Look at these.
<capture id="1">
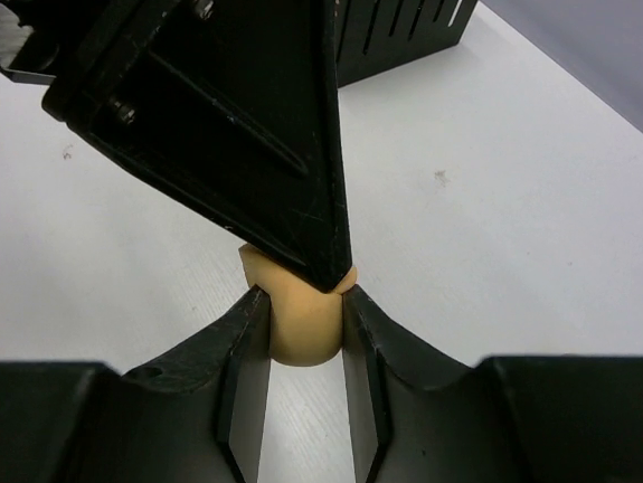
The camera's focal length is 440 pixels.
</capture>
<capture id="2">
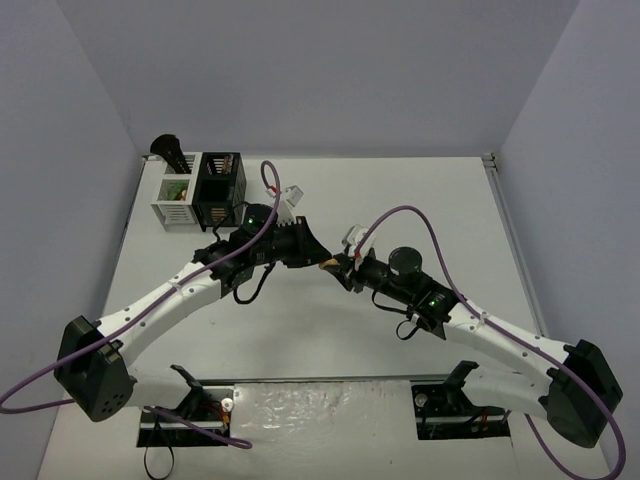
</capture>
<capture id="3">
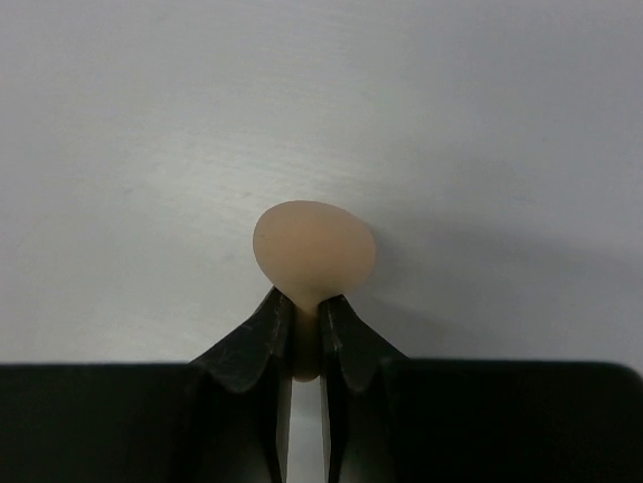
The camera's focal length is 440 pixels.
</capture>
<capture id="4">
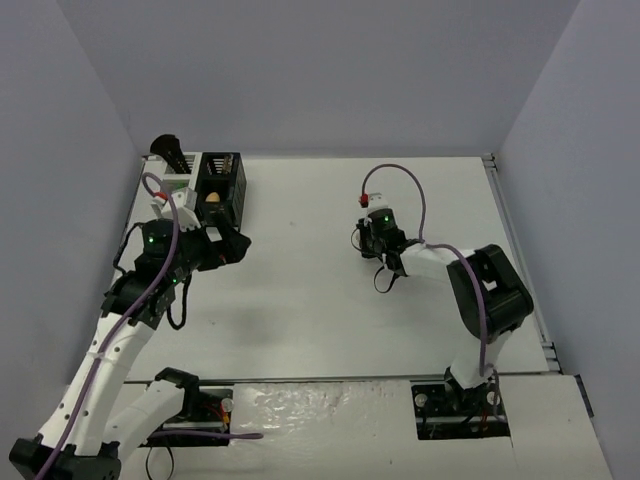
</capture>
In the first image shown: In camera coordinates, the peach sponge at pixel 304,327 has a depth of 130 mm.
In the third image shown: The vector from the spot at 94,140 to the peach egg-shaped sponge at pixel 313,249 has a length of 113 mm.
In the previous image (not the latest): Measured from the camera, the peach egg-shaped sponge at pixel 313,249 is 125 mm away.
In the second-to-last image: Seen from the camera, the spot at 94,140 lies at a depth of 176 mm.
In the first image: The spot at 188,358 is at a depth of 82 mm.
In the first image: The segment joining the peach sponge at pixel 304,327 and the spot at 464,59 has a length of 503 mm.
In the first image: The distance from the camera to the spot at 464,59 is 531 mm.
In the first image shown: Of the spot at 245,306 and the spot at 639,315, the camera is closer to the spot at 245,306.
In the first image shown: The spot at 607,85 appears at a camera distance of 545 mm.
